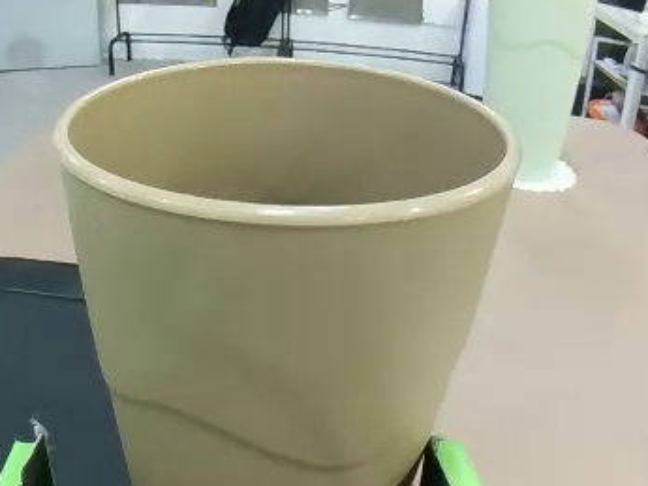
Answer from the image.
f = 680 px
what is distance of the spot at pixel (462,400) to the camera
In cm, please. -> 30.0 cm.
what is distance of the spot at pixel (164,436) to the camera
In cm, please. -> 11.9 cm.
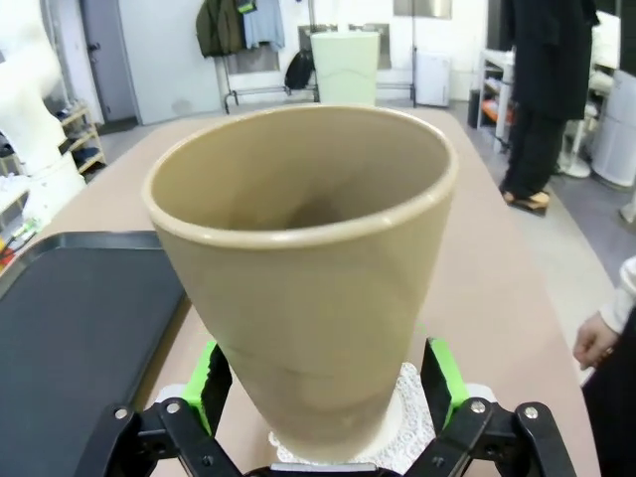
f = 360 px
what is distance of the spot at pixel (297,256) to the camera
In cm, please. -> 6.0 cm.
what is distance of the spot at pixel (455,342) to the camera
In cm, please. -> 22.6 cm.
